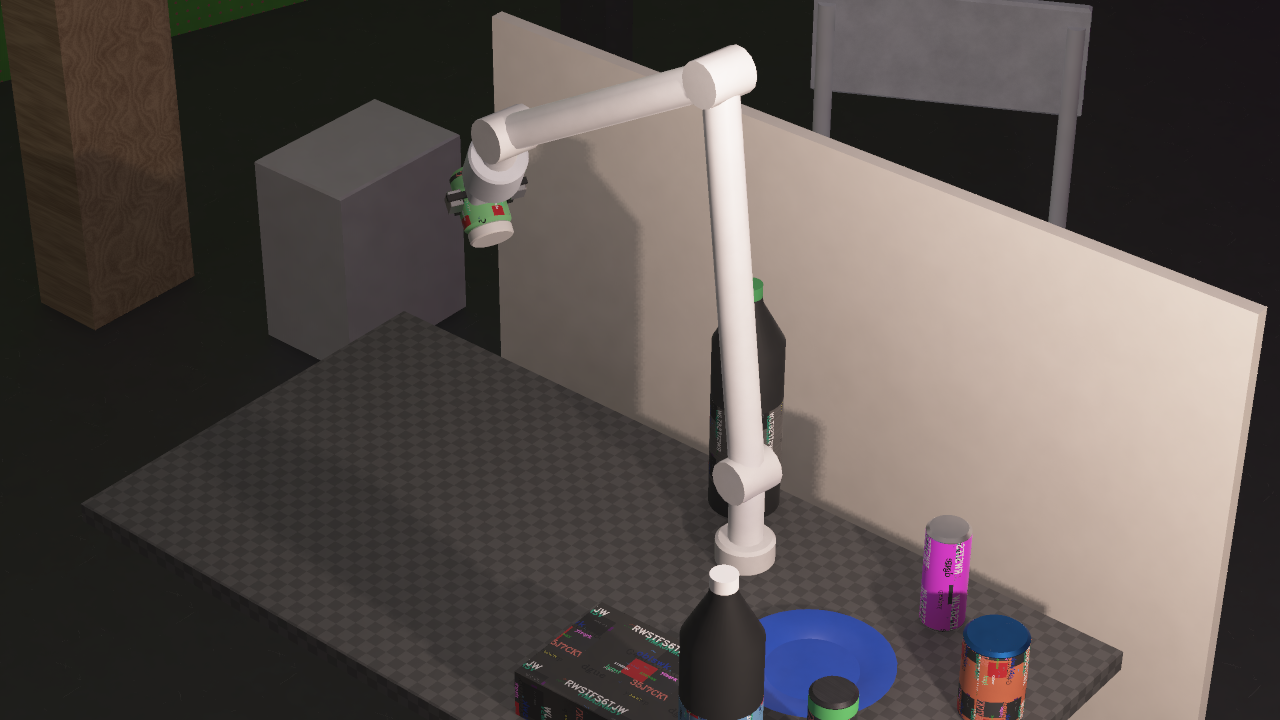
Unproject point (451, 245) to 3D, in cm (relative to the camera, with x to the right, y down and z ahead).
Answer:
(-33.5, -20.4, 498.0)

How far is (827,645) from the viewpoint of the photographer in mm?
3195

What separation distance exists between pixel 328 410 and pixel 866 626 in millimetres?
799

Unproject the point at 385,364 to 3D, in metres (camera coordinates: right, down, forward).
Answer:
(-0.334, 0.006, 3.681)

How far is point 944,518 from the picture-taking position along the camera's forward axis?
3180 millimetres

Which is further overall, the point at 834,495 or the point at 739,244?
the point at 834,495

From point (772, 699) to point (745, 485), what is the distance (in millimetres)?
264

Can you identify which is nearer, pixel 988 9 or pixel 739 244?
pixel 739 244

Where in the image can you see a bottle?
[722,655]

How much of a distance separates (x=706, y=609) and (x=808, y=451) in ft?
2.963

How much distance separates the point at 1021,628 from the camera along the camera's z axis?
305.4 centimetres

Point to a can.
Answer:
(993,669)

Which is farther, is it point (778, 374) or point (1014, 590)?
point (1014, 590)

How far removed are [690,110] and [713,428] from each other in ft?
1.482

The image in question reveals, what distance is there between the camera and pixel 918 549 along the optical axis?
3.640m

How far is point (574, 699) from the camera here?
9.922ft

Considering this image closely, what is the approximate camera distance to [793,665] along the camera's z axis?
316.5cm

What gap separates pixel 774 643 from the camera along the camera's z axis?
319.4 centimetres

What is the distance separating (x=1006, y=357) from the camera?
3395 millimetres
